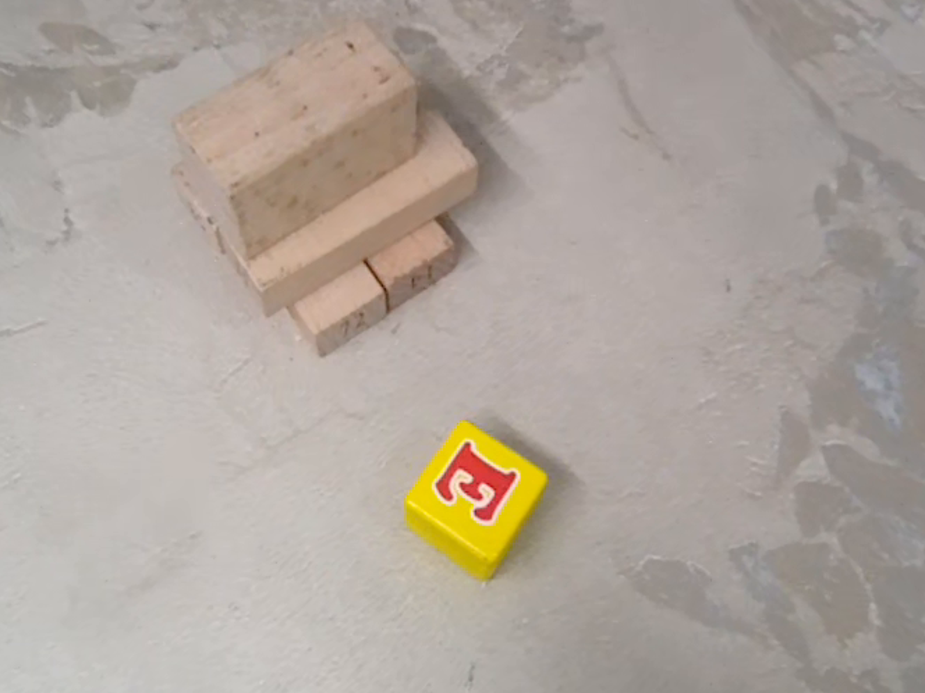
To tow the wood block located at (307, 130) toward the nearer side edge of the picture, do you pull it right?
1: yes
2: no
2
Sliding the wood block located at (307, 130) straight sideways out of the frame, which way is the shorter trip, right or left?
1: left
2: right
1
